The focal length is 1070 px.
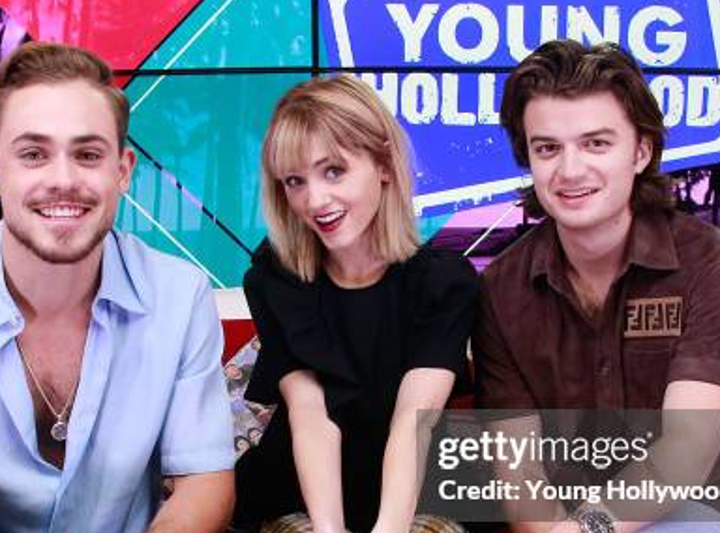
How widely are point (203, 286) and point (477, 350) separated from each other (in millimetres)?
466

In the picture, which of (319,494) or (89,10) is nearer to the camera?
(319,494)

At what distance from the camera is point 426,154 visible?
4.21 metres

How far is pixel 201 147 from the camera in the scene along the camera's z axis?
4.06 m

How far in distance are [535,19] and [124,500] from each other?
3037 millimetres

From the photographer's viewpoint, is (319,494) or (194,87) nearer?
(319,494)

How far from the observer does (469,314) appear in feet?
5.71

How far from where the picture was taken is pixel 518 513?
1652 millimetres

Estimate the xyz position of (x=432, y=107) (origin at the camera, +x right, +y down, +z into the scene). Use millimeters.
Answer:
(276, -608, 4165)

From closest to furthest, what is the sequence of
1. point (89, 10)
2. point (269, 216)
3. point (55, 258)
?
point (55, 258)
point (269, 216)
point (89, 10)

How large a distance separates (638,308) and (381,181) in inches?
18.0

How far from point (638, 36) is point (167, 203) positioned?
6.22 feet

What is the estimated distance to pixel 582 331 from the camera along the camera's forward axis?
1.73m

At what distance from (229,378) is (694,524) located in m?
0.96

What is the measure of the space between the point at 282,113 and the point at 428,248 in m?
0.34

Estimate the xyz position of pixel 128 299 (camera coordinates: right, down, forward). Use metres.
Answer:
(-0.35, 0.05, 1.61)

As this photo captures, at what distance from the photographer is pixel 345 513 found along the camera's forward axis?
68.1 inches

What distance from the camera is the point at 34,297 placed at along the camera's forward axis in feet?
5.24

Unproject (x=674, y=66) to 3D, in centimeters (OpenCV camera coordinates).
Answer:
(120, -76, 417)

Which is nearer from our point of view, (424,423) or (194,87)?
(424,423)

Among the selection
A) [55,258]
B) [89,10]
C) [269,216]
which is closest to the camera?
[55,258]

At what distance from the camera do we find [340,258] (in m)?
1.79

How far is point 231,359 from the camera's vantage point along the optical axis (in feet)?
7.24
